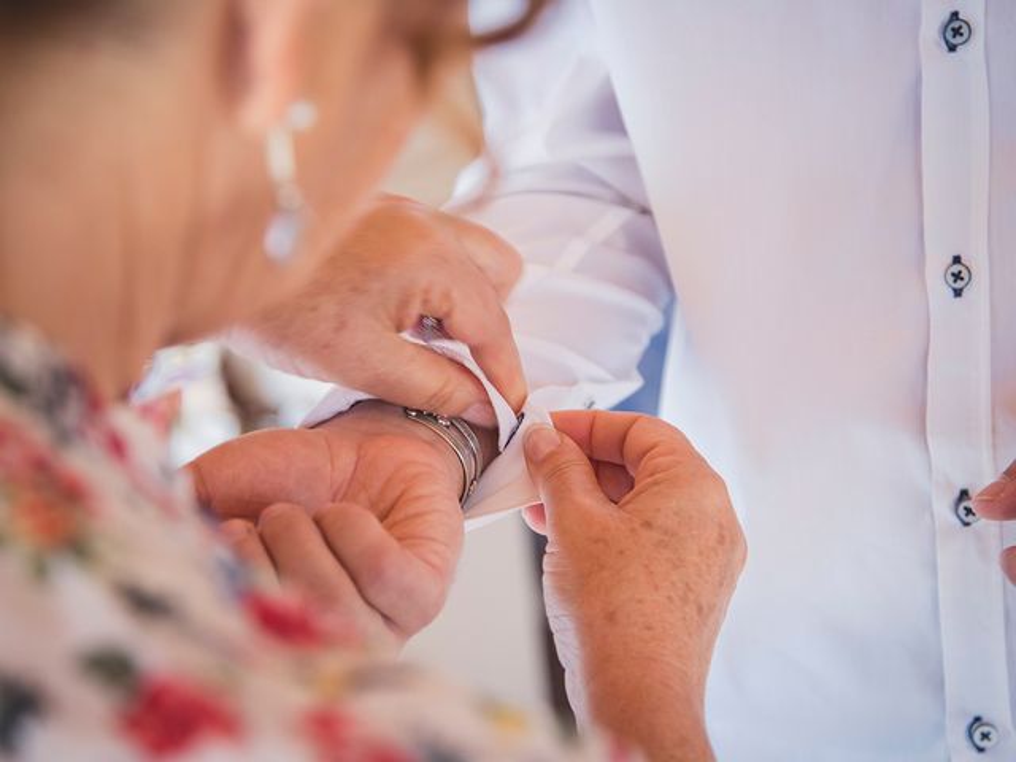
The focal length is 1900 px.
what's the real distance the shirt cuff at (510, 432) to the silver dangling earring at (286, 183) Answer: 8.5 inches
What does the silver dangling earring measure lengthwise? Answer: 1.6 inches
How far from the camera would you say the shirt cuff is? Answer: 26.9 inches
